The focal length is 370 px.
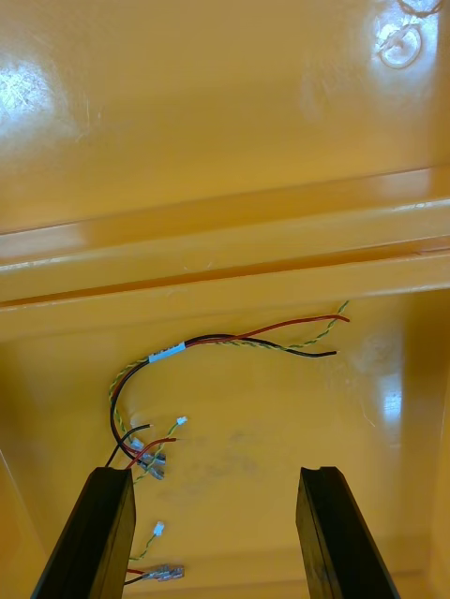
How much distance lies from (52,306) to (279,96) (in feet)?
0.462

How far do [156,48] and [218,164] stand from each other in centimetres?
5.8

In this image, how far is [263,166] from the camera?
0.612ft

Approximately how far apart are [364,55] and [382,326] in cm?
14.1

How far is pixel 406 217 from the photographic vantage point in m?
0.135

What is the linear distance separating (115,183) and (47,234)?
4.6cm

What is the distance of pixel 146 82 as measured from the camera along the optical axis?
0.173 meters

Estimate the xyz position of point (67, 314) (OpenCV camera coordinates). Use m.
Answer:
(-0.059, 0.006, 0.146)

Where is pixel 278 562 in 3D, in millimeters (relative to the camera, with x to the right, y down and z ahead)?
(49, 210, 292)

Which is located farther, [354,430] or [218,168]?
[354,430]

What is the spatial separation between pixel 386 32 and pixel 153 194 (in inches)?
5.17

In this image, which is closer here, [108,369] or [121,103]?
[121,103]

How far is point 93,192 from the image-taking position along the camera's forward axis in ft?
0.625

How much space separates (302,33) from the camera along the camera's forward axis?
166 millimetres

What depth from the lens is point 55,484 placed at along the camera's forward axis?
260mm

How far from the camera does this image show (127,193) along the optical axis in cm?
19.1

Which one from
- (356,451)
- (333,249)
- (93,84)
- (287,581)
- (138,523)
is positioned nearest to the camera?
(333,249)

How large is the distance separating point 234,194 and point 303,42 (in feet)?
0.243

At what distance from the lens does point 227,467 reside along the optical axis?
25.6 centimetres

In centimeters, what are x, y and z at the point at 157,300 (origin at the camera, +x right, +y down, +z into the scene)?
(-2.3, 0.1, 14.4)

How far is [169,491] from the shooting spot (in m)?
0.263

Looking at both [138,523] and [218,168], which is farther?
[138,523]

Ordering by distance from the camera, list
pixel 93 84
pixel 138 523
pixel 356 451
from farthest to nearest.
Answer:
pixel 138 523 > pixel 356 451 > pixel 93 84
